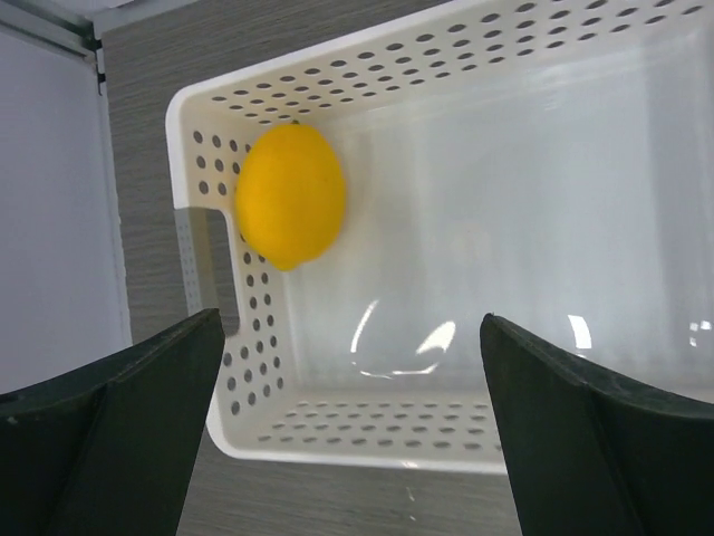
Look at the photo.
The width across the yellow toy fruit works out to 6.9 cm.
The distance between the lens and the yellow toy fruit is 24.4 cm.
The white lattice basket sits 25.6 cm from the camera.
